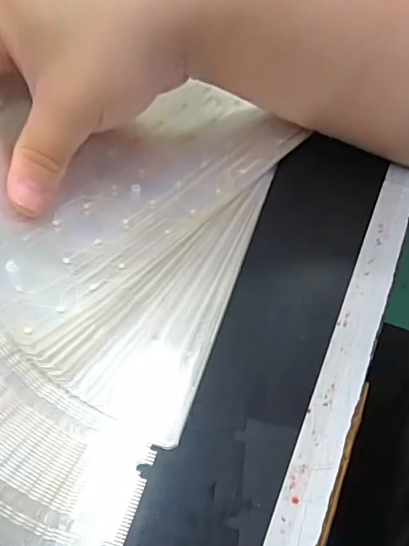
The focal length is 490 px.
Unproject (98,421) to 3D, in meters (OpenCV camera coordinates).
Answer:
(-0.047, 0.068, 0.209)

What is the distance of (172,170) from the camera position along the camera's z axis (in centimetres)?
28.5

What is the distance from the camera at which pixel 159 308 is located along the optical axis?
241mm

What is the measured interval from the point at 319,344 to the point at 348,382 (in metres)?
0.023

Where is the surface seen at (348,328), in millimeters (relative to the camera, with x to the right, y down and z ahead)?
(71, 31, 245)

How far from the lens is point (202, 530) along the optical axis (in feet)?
0.615

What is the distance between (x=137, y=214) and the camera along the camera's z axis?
0.880 feet

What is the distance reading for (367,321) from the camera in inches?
9.71

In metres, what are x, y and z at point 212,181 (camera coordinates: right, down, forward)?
(0.004, -0.041, 0.284)

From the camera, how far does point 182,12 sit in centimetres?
23.6

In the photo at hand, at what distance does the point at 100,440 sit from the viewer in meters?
0.205

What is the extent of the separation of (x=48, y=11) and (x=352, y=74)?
13.3cm

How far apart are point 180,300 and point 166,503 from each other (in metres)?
0.098

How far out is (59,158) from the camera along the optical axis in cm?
24.7

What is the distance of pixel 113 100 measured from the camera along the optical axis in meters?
0.238

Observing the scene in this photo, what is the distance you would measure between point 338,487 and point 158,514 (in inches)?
3.18
